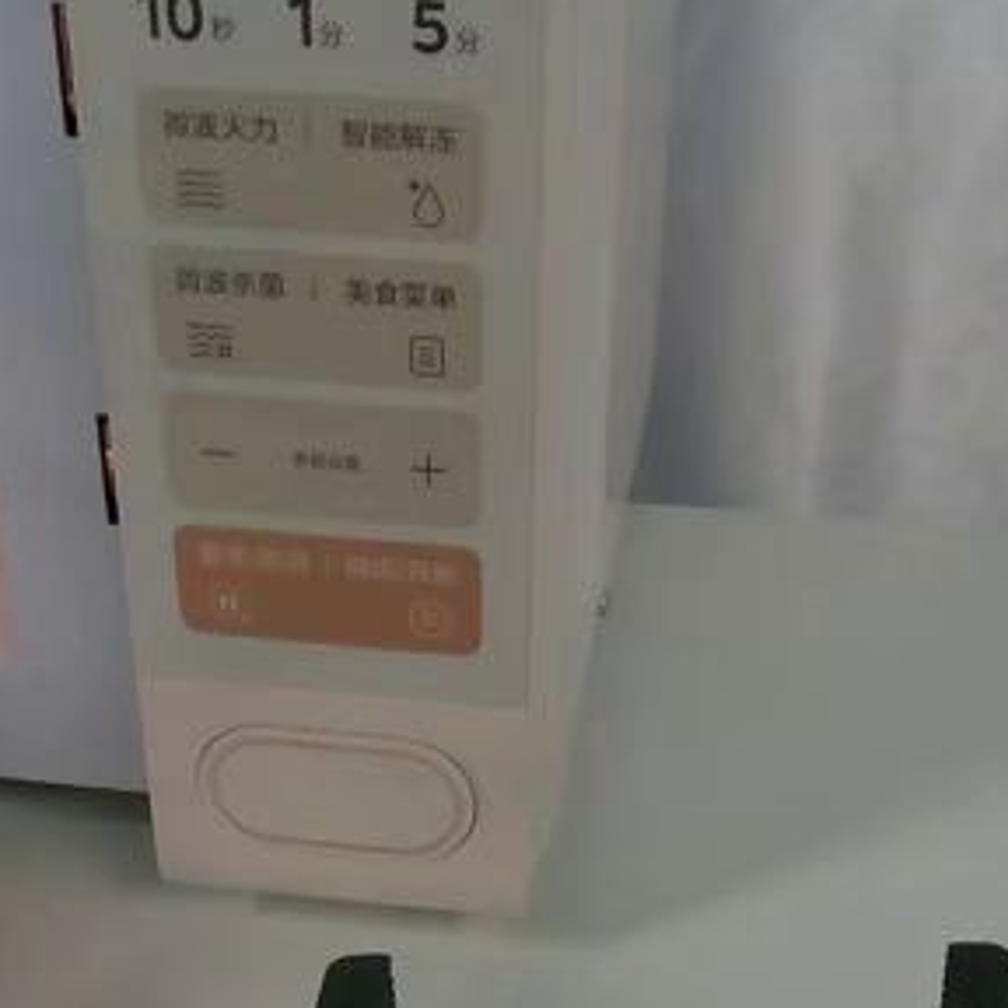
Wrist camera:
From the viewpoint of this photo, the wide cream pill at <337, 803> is 11.0 inches away.
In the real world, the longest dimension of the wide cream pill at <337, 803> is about 2.3 inches.
